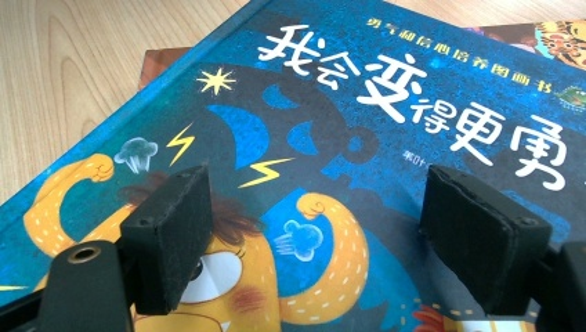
The spot at pixel (480, 97) — depth?
1) 26.0 centimetres
2) 13.2 centimetres

2

Determine the distance from the spot at pixel (84, 20) to the spot at pixel (35, 116).
1) 8.6 centimetres
2) 4.3 centimetres
3) 16.9 centimetres

1

How far does the camera sit from the spot at pixel (278, 130)?
1) 12.3 centimetres
2) 6.1 centimetres

1

Is the spot at pixel (84, 20) more remote from the camera than the spot at pixel (256, 205)?
1) Yes
2) No

1

what's the real distance the spot at pixel (256, 205) to the spot at pixel (480, 97)
1) 21.6 centimetres
2) 5.4 centimetres
3) 43.0 centimetres
4) 10.8 centimetres

4

How far away does the spot at pixel (35, 116) sit from the point where this was shot?
1) 16.5 centimetres
2) 30.3 centimetres

1

